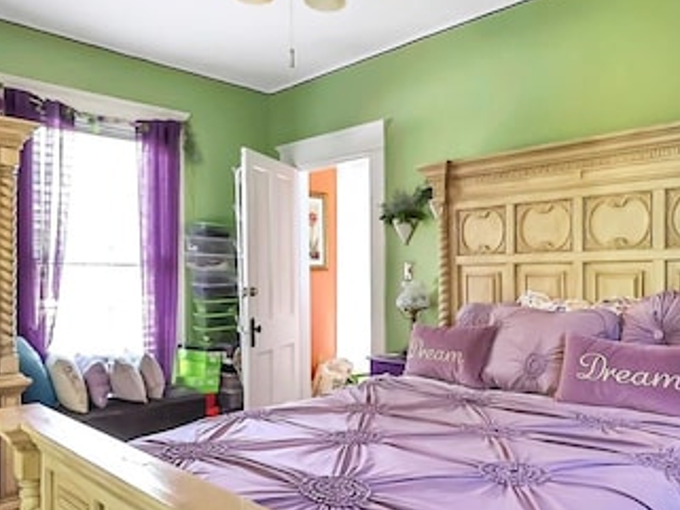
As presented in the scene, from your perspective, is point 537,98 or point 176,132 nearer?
point 537,98

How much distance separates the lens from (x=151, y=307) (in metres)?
4.10

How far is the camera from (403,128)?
3929 millimetres

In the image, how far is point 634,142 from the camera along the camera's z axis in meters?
2.70

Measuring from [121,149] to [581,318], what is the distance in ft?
10.3

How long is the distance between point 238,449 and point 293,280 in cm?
259

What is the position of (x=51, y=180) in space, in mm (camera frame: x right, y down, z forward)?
(-1741, -439, 3751)

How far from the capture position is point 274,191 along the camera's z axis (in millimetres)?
4029

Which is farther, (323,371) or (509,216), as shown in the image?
(323,371)

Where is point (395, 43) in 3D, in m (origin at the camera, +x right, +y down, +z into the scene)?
(0.37, -1.37, 3.93)

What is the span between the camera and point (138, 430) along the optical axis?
11.1ft

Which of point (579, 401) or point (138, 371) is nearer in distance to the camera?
point (579, 401)

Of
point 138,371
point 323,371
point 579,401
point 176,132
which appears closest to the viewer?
point 579,401

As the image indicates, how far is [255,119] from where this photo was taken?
4.80m

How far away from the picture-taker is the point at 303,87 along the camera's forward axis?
181 inches

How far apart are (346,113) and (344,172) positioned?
5.39ft

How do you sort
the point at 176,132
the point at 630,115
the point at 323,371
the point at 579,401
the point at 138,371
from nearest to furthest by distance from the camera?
the point at 579,401
the point at 630,115
the point at 138,371
the point at 176,132
the point at 323,371

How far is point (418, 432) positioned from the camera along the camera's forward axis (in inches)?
70.9

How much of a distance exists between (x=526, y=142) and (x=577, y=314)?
1.20 m

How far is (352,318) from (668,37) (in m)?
3.72

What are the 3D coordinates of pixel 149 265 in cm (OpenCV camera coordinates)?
(-129, 8, 412)

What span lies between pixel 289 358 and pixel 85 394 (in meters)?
1.37

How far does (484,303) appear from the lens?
3119 mm
